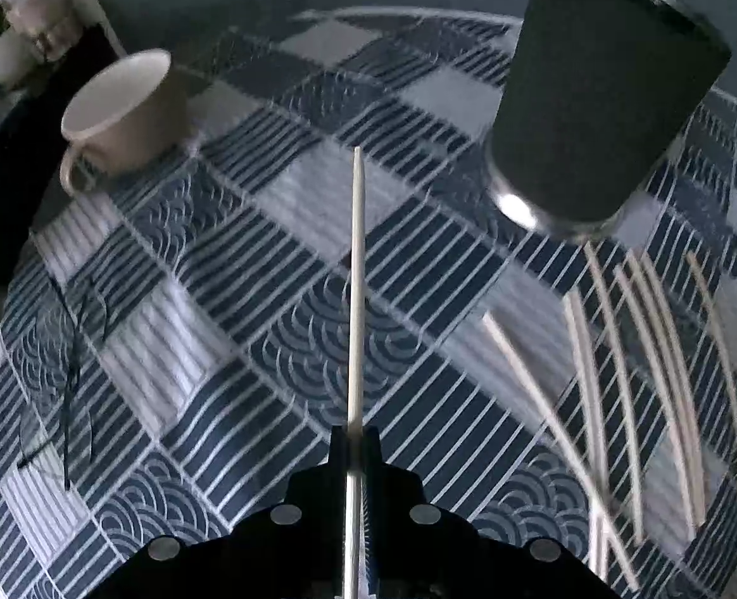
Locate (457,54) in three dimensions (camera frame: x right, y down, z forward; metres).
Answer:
(0.091, -0.249, 0.329)

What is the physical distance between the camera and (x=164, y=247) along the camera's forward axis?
242mm

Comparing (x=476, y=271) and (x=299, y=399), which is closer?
(x=299, y=399)

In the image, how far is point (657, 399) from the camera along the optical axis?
0.194 meters

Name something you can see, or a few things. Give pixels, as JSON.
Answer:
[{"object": "chopstick", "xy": [355, 309]}]

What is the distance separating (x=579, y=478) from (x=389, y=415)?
0.117 meters

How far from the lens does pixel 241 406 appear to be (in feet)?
0.653

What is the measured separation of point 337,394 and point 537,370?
0.114 metres

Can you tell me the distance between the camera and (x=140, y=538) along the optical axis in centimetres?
16.8

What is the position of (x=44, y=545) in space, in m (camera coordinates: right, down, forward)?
(-0.228, 0.165, 0.158)

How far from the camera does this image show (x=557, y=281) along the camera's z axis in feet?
0.743

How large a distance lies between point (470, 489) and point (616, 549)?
107 millimetres

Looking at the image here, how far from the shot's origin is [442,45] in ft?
1.102

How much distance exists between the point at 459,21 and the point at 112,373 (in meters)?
0.486

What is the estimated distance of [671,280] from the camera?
22.7cm

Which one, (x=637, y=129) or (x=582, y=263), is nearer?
(x=637, y=129)

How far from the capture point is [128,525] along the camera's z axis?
0.171m
